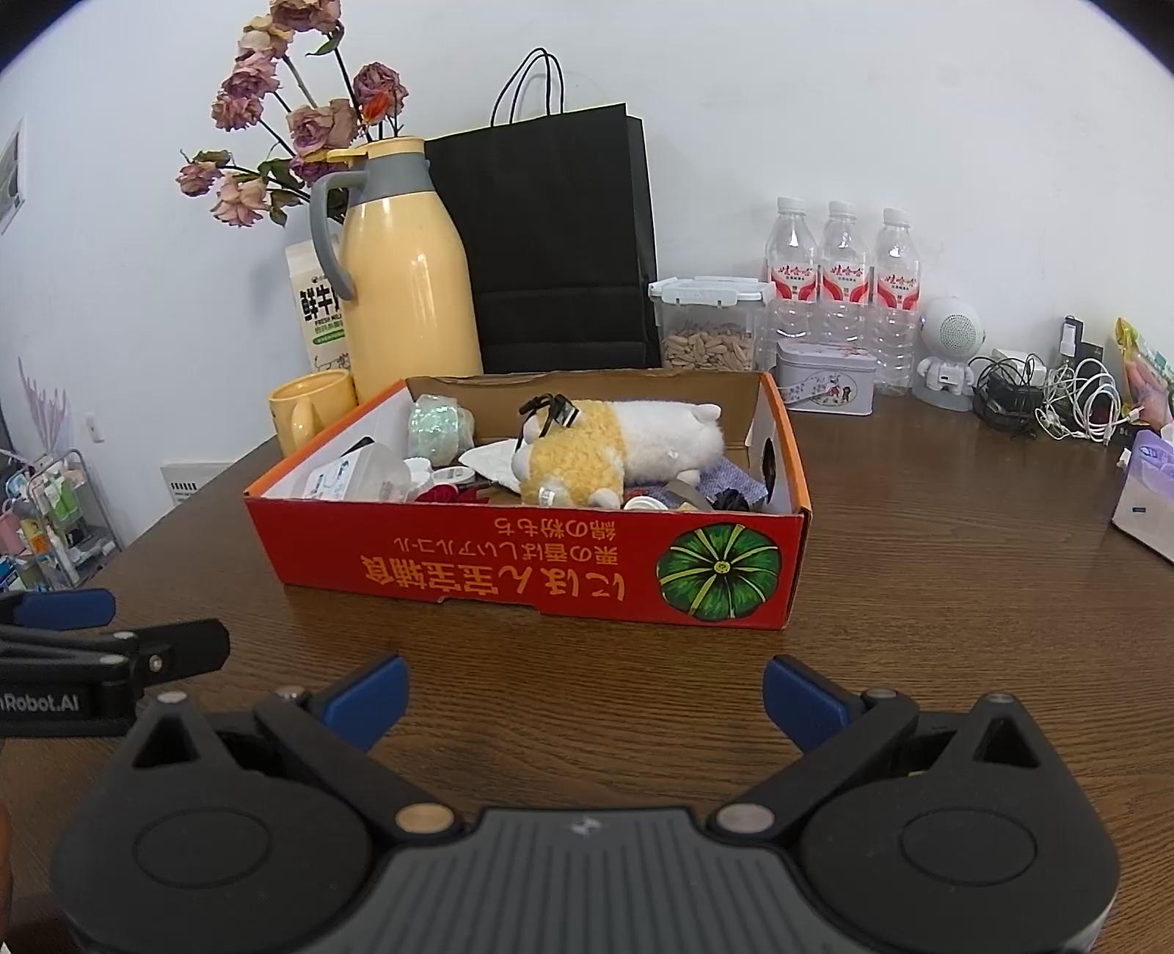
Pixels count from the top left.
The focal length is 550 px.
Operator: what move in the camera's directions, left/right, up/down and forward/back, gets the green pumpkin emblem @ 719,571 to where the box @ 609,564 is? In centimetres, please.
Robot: left: 5.1 centimeters, up: 0.3 centimeters, forward: 1.0 centimeters
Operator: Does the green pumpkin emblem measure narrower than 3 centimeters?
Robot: no
